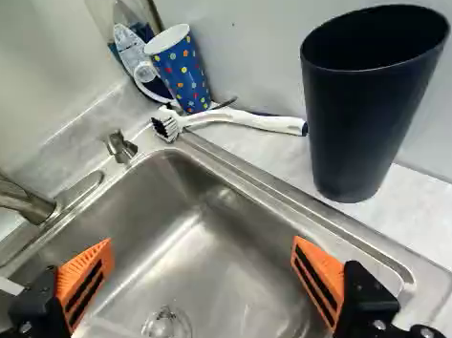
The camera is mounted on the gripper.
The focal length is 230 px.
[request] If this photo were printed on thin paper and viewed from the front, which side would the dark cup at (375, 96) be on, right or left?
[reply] right
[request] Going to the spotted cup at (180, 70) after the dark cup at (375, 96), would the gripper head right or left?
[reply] left
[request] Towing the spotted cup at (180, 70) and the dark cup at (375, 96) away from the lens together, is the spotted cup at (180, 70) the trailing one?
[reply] no
